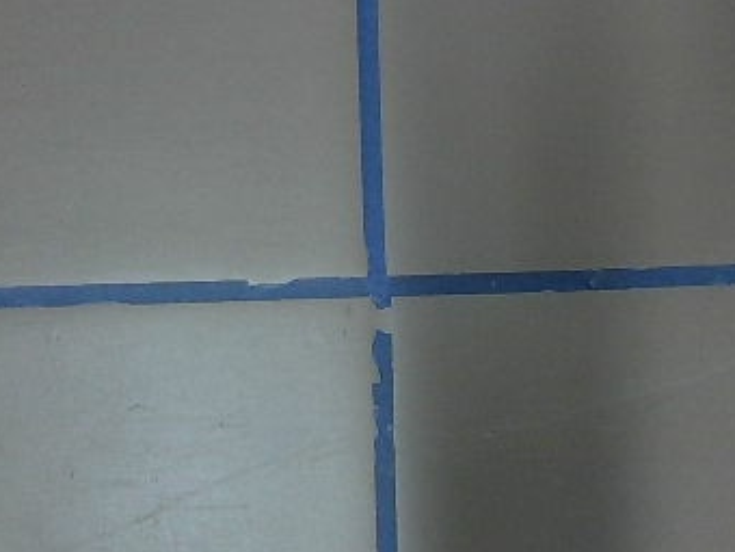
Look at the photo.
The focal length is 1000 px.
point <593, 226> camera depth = 48.2 cm
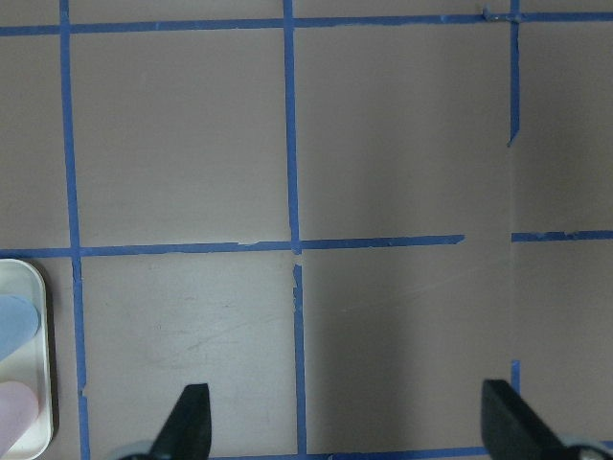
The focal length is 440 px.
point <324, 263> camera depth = 49.0 cm
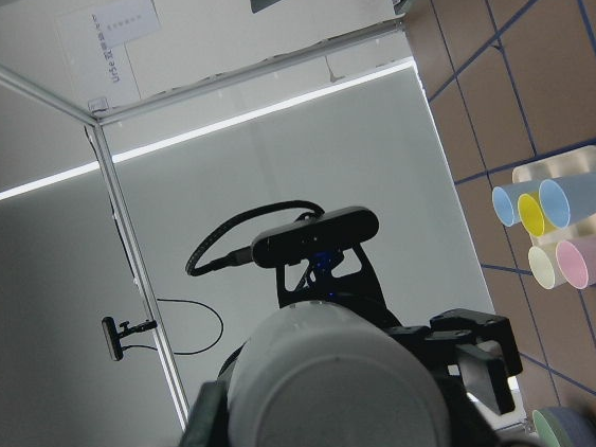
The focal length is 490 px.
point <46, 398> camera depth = 241.9 cm
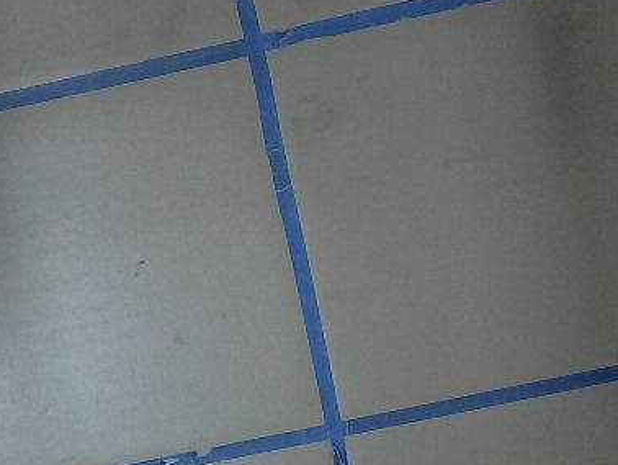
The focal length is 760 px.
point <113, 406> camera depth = 47.0 cm
